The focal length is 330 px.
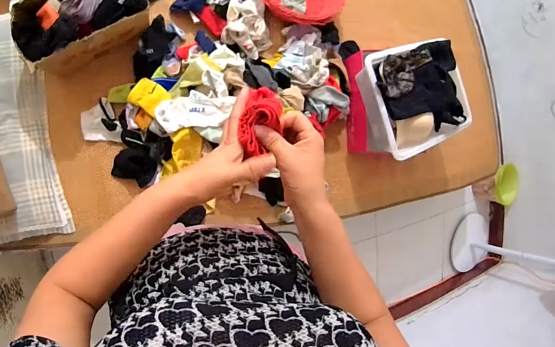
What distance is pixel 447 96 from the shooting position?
2.553 ft

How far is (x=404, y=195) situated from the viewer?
1037 mm

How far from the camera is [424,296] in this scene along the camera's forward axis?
1674mm

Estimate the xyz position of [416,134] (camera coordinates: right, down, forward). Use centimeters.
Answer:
(38.3, -9.4, 82.7)

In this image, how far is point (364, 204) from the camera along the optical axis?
1.01 metres

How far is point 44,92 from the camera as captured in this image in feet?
2.34

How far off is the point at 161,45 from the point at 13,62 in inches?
17.36

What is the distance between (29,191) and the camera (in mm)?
664

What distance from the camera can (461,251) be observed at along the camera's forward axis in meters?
1.79

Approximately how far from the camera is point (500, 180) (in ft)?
5.20

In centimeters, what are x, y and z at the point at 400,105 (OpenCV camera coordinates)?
(31.5, -16.0, 77.0)

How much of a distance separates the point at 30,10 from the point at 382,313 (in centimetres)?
92.4

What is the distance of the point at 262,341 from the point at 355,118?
2.660 ft

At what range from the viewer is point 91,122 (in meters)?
0.74

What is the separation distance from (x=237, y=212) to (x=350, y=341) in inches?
24.72

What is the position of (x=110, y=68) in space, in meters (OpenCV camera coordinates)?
(-0.443, -0.278, 0.753)
